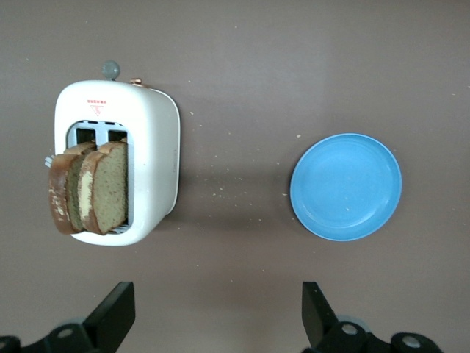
<question>the bread slice at (64, 172) or the blue plate at (346, 179) closer to fingers
Tell me briefly.</question>
<answer>the bread slice</answer>
